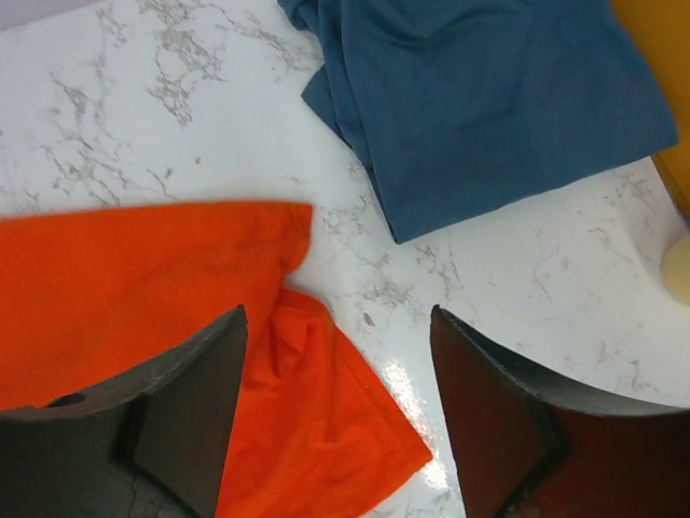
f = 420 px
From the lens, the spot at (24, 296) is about 12.8 inches away.
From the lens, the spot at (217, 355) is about 4.5 inches away.
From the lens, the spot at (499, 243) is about 13.6 inches away.
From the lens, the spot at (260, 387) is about 12.6 inches away.
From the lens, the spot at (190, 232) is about 13.1 inches away.
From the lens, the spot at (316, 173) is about 13.8 inches away.
